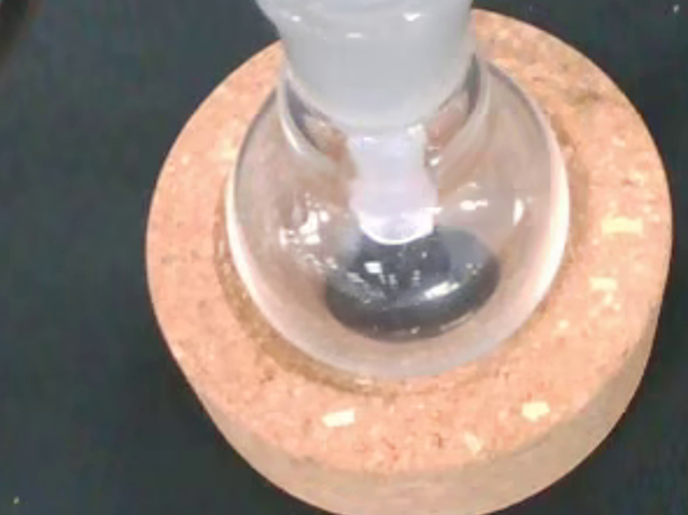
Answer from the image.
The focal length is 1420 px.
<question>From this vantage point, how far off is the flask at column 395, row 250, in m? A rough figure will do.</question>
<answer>0.20</answer>
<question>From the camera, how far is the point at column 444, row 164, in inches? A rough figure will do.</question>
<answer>8</answer>
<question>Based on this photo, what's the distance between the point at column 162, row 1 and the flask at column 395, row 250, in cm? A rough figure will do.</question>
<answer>9</answer>
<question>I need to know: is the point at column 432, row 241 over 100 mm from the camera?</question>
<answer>Yes.</answer>
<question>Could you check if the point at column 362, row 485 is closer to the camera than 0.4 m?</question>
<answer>Yes.</answer>
